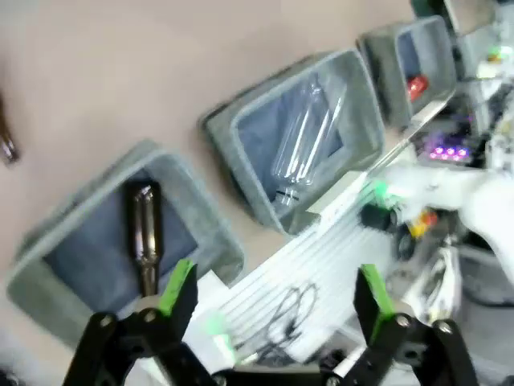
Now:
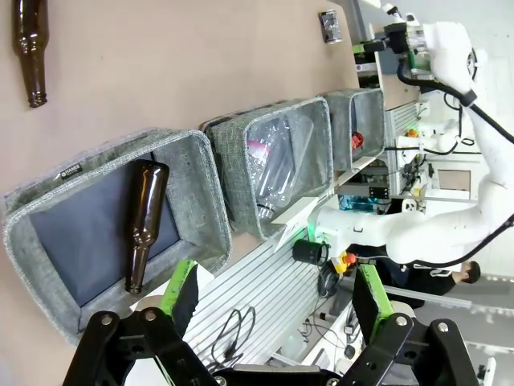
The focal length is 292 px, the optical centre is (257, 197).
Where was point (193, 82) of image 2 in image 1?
[179, 71]
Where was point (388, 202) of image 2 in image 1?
[477, 138]
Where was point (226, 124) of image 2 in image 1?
[219, 116]
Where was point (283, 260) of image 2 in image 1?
[350, 228]
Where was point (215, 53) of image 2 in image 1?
[200, 28]
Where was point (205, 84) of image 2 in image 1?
[194, 68]
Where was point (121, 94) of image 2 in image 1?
[96, 115]
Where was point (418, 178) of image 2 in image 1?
[506, 108]
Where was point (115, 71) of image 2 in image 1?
[82, 94]
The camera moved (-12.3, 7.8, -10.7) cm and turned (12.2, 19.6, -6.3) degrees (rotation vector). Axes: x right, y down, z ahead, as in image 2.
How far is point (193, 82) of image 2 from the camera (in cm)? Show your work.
Match in image 1: (179, 71)
Lens distortion: too large to triangulate
Estimated depth: about 48.2 cm
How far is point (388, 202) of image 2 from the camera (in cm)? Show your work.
Match in image 1: (477, 138)
Lens distortion: too large to triangulate
Estimated depth: about 196.4 cm
